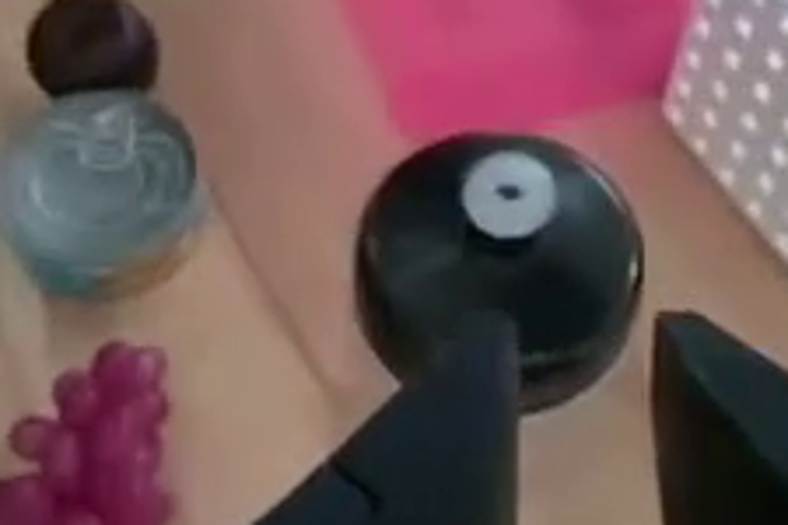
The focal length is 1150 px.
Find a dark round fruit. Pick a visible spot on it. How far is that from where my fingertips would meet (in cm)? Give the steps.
Where the fingertips would meet: pixel (609, 378), depth ≈ 10.9 cm
Dark round fruit: pixel (96, 47), depth ≈ 48.9 cm
Forward = object depth − fingertip depth = 48.9 − 10.9 = 38.0 cm
Right of the fingertips ≈ -18.3 cm
Down from the fingertips ≈ -7.7 cm
Distance = √(forward² + right² + down²) = √(38.0² + (-18.3)² + (-7.7)²) = 42.9 cm
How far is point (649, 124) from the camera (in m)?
0.546
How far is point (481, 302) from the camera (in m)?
0.248
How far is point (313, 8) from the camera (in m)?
0.575
